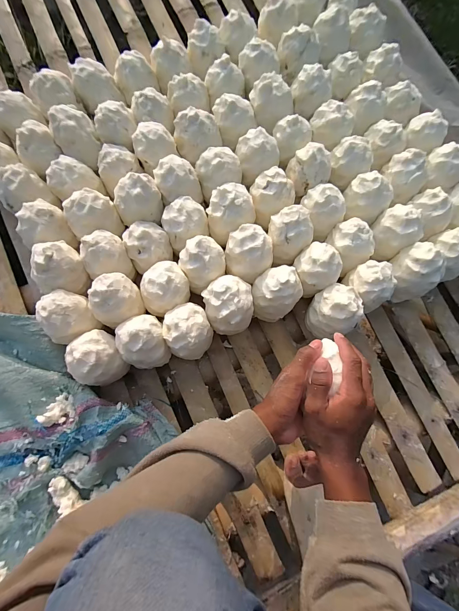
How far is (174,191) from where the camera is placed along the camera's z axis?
0.50 metres

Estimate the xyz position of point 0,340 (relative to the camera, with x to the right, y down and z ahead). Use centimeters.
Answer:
(-41.6, 6.4, 51.1)

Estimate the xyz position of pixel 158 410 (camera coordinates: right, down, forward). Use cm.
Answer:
(-13.0, 19.4, 51.9)

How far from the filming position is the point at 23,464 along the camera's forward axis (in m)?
0.49

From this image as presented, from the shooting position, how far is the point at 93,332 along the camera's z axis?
0.45 metres

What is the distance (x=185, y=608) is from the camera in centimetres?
12.8

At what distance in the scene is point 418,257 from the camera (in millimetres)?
472

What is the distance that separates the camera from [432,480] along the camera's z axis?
529 mm

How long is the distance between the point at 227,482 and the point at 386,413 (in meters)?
0.38

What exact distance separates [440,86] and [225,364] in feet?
2.51

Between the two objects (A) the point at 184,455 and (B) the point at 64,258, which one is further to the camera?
(B) the point at 64,258

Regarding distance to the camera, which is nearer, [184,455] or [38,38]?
[184,455]

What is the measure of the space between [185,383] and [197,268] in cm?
22.1

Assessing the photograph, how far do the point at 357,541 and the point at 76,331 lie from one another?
0.46 meters

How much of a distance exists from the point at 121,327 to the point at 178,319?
0.302ft

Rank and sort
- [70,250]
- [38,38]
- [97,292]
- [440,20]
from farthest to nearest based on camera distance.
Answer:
[440,20] → [38,38] → [70,250] → [97,292]

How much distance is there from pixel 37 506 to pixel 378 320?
0.71 meters

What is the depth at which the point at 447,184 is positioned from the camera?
53.4cm

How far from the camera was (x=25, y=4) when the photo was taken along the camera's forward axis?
655 millimetres

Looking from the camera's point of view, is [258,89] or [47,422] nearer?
[47,422]

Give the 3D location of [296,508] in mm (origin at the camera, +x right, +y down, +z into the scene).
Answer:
(110, 335, 465)

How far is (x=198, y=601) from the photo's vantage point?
0.13m

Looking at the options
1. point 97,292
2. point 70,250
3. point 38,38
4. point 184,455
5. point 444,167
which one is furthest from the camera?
point 38,38
